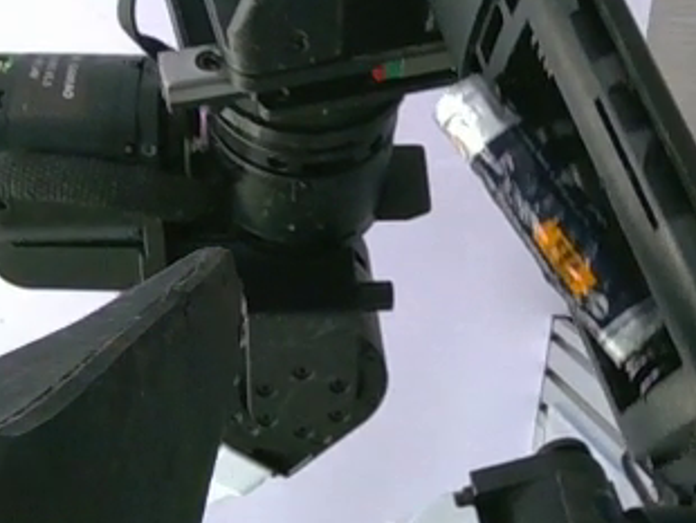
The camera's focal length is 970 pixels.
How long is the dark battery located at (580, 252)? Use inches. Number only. 1.8
